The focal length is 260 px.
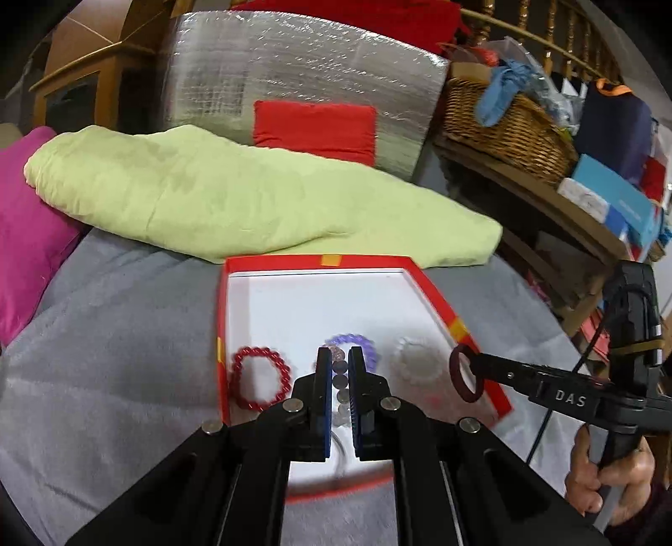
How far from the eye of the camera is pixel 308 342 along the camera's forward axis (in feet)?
0.83

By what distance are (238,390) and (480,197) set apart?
1118 millimetres

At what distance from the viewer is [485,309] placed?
0.38 m

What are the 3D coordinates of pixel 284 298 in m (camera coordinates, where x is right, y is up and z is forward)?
(-0.059, -0.013, 0.295)

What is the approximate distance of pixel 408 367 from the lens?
0.834 feet

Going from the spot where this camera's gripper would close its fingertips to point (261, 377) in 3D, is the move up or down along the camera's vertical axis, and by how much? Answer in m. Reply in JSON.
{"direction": "down", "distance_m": 0.045}

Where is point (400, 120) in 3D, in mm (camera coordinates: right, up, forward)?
(238, 606, 772)

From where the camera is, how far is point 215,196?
0.30 metres

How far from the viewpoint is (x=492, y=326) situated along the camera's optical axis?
1.157 ft

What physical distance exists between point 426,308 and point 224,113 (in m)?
0.86

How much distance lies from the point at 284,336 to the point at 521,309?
45.3 cm

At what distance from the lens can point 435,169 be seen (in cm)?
96.8

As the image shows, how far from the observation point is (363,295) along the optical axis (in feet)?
1.08

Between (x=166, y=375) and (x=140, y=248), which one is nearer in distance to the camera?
(x=166, y=375)

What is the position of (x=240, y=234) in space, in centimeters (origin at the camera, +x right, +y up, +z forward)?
(-12.2, 6.9, 31.3)

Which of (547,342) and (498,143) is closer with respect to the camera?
(547,342)

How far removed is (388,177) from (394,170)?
1.585ft

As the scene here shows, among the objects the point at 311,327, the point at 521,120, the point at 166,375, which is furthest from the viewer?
the point at 521,120

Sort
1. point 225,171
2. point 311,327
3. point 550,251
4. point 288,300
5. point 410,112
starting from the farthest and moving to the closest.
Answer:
point 410,112, point 550,251, point 225,171, point 288,300, point 311,327

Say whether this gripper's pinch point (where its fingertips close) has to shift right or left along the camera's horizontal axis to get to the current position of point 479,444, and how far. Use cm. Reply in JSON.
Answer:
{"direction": "right", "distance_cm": 4.1}

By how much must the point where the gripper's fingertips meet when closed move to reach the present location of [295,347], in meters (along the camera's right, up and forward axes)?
(-0.038, -0.024, 0.115)

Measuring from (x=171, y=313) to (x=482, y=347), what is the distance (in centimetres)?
39.5

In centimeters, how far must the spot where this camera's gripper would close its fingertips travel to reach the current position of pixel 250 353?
12.6

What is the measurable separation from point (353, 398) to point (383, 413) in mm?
15

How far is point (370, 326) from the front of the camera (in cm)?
29.0

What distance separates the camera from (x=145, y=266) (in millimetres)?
280

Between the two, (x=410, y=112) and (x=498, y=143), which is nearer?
(x=498, y=143)
